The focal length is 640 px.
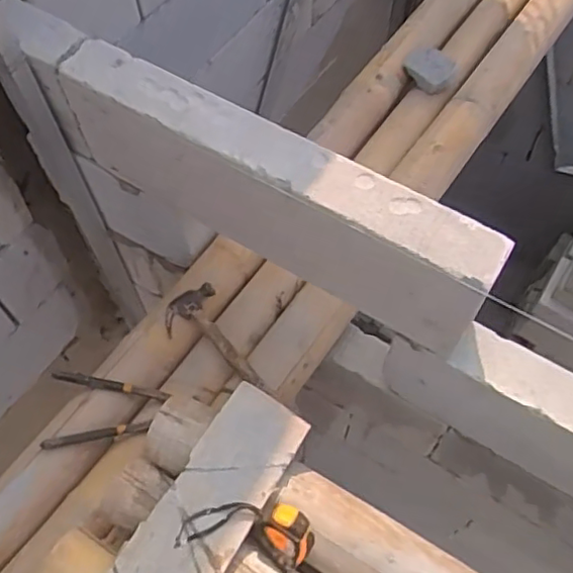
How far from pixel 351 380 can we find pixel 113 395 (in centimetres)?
39.1

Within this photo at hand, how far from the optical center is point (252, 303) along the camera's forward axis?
1.07 m

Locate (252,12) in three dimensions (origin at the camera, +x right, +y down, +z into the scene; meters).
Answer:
(-0.079, -0.631, 1.471)

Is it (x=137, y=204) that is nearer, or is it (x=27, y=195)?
(x=137, y=204)

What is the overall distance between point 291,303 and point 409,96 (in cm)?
52.1

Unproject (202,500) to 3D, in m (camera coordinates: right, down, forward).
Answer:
(-0.100, 0.255, 0.772)

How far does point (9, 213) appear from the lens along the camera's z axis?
114.4cm

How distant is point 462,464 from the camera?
1.11 m

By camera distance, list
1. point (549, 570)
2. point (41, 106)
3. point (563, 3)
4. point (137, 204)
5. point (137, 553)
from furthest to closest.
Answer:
point (563, 3)
point (549, 570)
point (137, 204)
point (41, 106)
point (137, 553)

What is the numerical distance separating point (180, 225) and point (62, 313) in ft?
1.86

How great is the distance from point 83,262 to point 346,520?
89.2 cm

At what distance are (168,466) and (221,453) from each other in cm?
8.4

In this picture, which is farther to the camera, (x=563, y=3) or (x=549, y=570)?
(x=563, y=3)

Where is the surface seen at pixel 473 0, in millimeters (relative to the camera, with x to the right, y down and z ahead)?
(423, -646, 1440)

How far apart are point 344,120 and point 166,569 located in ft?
2.85

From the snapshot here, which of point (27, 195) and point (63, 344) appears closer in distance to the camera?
point (27, 195)

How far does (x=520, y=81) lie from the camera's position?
1.24 metres

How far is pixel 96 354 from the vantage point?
1641mm

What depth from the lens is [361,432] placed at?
139.7cm

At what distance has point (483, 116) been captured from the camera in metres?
1.21

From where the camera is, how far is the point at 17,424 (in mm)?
1491

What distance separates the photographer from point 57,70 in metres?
0.83

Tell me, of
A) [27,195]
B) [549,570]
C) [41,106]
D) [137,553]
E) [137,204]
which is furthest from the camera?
[549,570]
